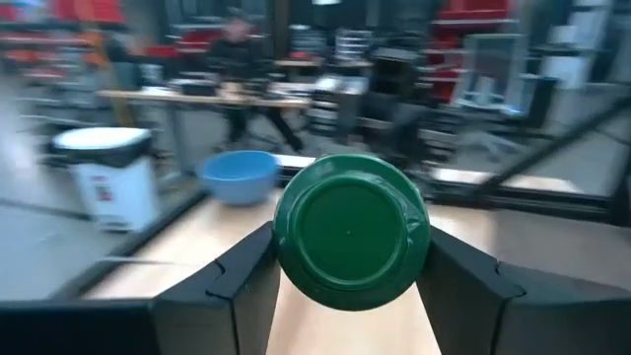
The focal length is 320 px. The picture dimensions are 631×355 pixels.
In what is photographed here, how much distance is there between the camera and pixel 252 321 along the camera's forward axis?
7.2 centimetres

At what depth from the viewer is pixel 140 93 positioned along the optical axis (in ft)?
6.89

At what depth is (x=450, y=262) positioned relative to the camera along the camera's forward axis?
7.8cm

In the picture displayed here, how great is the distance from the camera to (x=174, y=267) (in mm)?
440

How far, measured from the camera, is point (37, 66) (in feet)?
8.04

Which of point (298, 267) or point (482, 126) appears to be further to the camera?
point (482, 126)

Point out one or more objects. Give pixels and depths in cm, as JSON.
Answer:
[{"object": "jar", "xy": [350, 232], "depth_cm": 8.4}]

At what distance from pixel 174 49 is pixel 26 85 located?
5.964 feet

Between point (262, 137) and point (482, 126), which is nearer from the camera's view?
point (262, 137)

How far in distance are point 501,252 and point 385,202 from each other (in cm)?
45.5

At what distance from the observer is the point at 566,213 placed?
0.54 metres

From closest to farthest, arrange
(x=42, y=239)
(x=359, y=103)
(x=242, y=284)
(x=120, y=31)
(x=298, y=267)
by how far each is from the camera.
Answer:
(x=242, y=284), (x=298, y=267), (x=359, y=103), (x=42, y=239), (x=120, y=31)

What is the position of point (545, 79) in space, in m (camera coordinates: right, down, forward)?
(2.062, -0.913, 2.860)

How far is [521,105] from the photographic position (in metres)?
2.98

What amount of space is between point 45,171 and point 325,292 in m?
3.71

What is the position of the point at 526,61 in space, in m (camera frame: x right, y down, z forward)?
(1.989, -1.129, 3.008)

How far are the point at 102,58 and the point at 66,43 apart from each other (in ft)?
1.45

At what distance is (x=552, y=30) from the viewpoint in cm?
295.7
